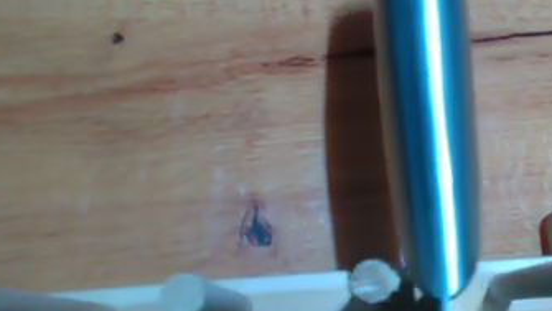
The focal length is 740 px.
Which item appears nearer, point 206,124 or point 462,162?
point 462,162

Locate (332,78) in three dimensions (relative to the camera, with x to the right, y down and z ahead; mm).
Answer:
(20, -28, 270)

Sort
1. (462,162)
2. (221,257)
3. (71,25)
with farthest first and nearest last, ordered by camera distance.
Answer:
(71,25) > (221,257) > (462,162)

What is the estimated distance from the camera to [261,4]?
27.9 cm

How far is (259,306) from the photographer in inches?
9.24

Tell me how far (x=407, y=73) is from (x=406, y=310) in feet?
0.393

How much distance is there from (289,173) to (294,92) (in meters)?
0.030

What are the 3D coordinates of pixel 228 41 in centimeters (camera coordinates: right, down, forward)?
(-1.7, -4.1, 27.6)

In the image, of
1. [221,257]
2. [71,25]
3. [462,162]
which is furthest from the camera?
[71,25]

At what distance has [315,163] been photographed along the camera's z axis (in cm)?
26.4

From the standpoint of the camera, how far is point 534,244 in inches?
9.91

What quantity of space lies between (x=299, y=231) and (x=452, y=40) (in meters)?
0.122

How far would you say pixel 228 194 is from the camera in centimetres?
26.3

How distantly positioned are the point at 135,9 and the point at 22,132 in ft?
0.197

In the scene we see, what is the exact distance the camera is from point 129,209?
0.866 feet

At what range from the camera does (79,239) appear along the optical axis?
263 millimetres

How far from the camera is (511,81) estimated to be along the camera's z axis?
10.47 inches

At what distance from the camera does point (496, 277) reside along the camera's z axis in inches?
8.81

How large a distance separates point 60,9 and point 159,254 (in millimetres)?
98

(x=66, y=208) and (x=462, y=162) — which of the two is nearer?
(x=462, y=162)

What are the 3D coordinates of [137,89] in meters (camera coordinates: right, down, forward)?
(-0.049, -0.023, 0.274)

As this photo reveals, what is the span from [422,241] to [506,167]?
0.409 feet

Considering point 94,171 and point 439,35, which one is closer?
point 439,35
